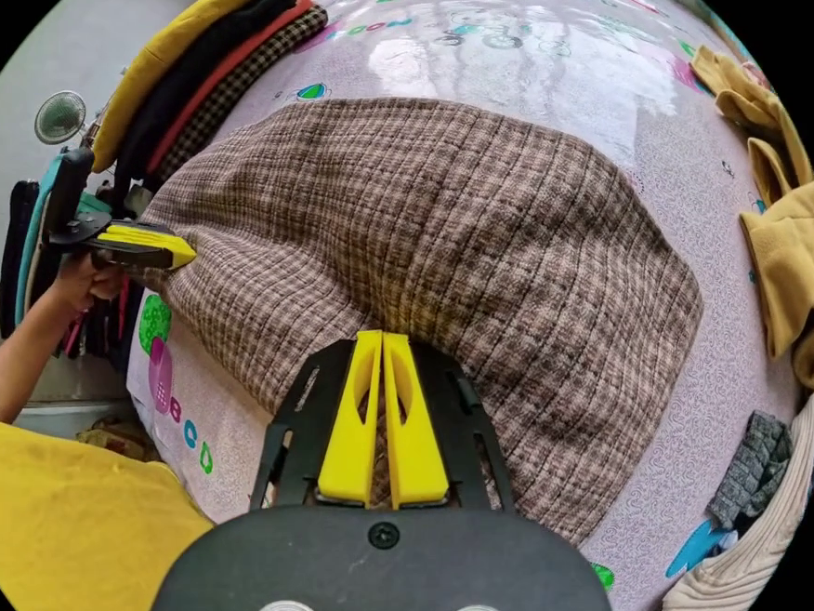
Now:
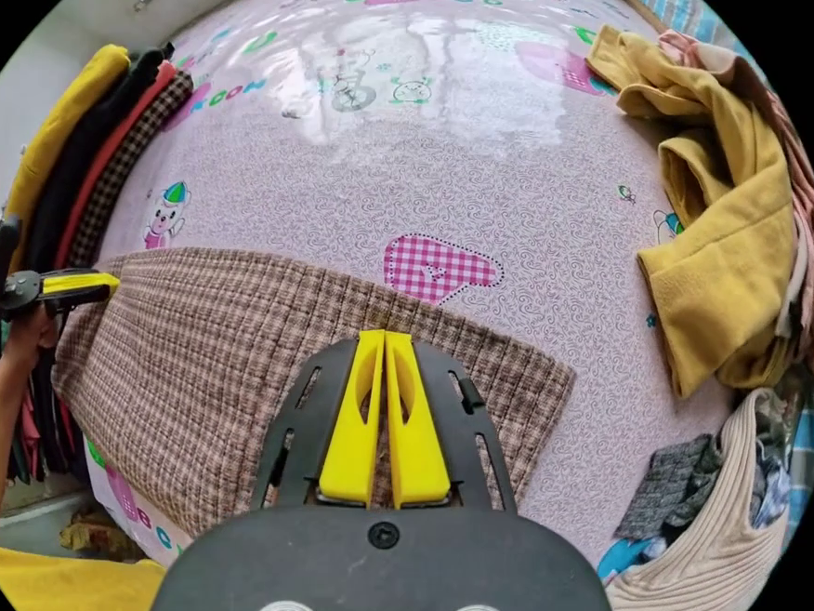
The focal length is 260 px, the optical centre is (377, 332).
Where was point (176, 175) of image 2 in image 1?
[312, 79]
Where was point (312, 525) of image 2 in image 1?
on the gripper
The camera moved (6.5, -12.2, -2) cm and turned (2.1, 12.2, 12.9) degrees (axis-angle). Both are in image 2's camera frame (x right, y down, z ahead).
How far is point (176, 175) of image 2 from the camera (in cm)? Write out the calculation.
In image 1: (312, 79)
Lens distortion: too large to triangulate
Depth ≈ 31.5 cm
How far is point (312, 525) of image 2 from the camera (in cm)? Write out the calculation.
In image 1: it moves with the camera, so can't triangulate
Depth ≈ 4.5 cm
